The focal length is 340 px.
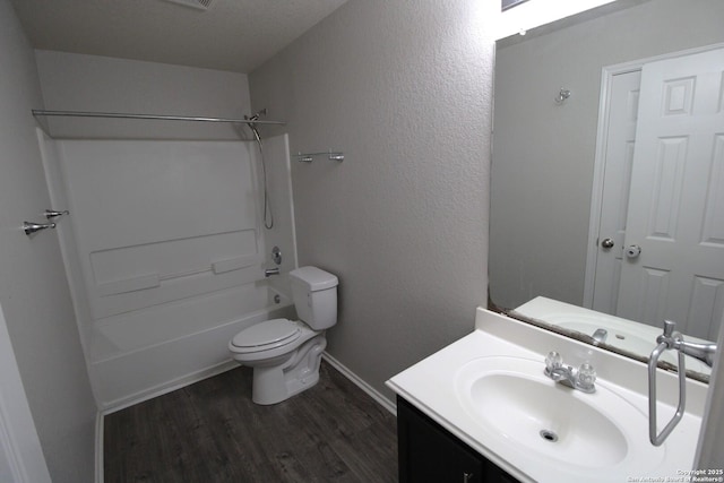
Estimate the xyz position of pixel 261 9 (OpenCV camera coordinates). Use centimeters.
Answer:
(-55, -127, 186)

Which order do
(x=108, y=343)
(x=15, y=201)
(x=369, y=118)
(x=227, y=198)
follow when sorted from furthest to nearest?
1. (x=227, y=198)
2. (x=108, y=343)
3. (x=369, y=118)
4. (x=15, y=201)

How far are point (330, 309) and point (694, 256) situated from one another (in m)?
1.80

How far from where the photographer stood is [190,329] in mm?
2855

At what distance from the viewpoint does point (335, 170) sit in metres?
2.16

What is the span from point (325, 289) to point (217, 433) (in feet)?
3.36

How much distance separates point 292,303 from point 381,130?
1.65 m

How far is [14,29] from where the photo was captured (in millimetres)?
1639

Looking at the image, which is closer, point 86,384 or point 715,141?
point 715,141

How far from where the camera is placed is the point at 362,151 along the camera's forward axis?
6.29 ft

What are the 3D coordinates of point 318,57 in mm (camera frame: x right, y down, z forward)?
(-272, -1152, 2127)

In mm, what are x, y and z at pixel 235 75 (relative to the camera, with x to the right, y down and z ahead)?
(-1112, -1466, 3002)

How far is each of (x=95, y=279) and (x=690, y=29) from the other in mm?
3515

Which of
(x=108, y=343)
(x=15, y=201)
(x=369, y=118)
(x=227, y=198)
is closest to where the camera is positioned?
(x=15, y=201)

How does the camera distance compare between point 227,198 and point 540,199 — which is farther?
point 227,198

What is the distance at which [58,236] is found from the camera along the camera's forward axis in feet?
6.28

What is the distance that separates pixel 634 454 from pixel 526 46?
1.24m

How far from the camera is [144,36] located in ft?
7.08

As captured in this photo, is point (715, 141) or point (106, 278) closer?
point (715, 141)

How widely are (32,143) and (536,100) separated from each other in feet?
7.66

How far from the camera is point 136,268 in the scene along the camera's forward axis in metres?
2.81

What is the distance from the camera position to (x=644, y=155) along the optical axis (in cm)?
97

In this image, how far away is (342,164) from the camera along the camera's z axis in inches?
82.2
